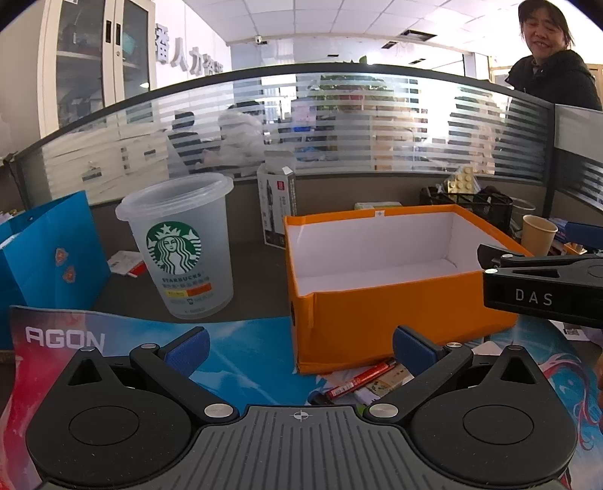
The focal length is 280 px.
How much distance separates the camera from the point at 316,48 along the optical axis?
3867 millimetres

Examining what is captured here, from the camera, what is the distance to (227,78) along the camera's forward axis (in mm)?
438

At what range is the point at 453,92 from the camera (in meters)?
0.44

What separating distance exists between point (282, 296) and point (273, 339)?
0.308 feet

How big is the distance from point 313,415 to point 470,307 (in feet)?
0.89

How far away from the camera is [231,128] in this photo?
0.49 metres

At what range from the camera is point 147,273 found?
497 millimetres

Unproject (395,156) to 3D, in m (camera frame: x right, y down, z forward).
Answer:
(0.184, -0.206, 0.513)

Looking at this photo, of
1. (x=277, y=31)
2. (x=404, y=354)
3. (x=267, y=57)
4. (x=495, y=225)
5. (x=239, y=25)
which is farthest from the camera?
(x=267, y=57)

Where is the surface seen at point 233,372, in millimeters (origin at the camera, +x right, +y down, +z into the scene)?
(-76, 123, 286)

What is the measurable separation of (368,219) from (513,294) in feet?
1.03

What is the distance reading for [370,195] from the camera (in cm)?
54.4

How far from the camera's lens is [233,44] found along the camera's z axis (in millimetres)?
3621

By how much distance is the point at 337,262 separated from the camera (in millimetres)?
444

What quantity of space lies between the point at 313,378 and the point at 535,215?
2.307 ft

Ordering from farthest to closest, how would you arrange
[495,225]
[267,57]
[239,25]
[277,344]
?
[267,57] > [239,25] > [495,225] > [277,344]

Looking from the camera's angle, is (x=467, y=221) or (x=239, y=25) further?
(x=239, y=25)

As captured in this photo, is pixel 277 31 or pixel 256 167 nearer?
pixel 256 167

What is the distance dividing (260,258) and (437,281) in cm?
34.5

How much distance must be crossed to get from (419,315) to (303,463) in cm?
24.2

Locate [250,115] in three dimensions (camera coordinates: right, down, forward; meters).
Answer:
(-0.099, -0.274, 0.476)

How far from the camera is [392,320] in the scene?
0.25 meters

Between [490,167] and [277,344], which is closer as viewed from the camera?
[277,344]
